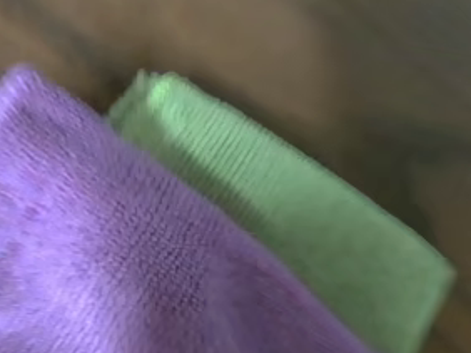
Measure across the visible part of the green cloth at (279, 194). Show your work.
True span ≈ 11.8 cm
Endpoints: (141, 75), (429, 322)
Span in pixels = √((429 - 141)² + (322 - 75)²) = 379 px
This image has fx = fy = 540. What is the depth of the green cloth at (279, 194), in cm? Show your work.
Distance = focal length · true span / span in pixels = 540 · 11.8 / 379 = 16.8 cm
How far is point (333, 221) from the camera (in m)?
0.170
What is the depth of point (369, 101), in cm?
20.2
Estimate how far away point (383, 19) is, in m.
0.207
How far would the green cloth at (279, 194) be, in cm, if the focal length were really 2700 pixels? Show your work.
Distance = focal length · true span / span in pixels = 2700 · 11.8 / 379 = 84.1 cm
